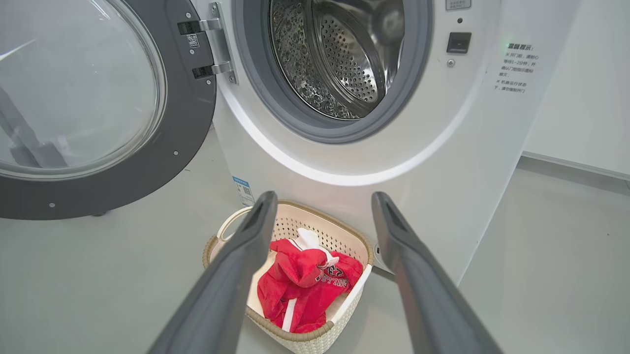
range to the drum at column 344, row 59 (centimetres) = 68
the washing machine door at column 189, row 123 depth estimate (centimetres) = 43
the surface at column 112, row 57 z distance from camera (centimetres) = 33
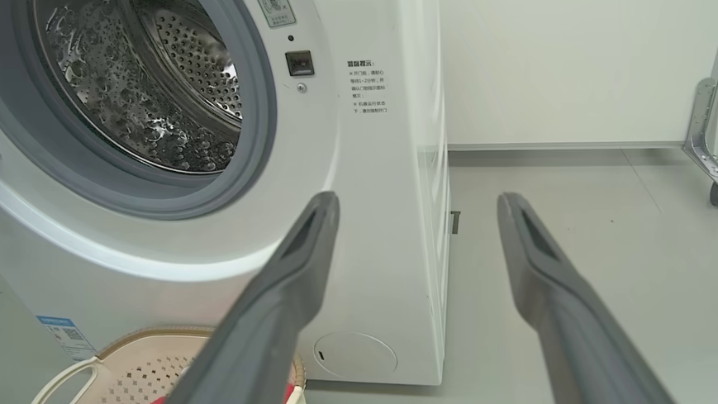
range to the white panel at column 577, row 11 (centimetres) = 75
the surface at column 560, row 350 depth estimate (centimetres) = 7
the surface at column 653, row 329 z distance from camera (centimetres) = 56
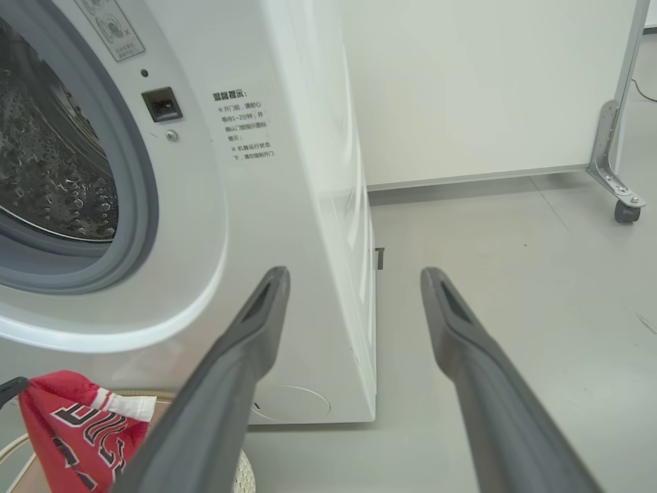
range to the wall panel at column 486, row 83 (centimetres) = 72
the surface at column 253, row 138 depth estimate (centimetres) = 23
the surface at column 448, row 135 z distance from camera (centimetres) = 80
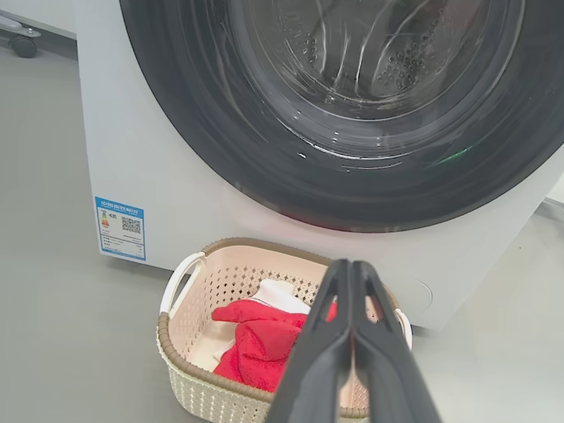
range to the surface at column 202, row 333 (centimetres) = 55
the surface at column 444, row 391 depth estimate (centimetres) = 57
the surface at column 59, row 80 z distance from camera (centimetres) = 103
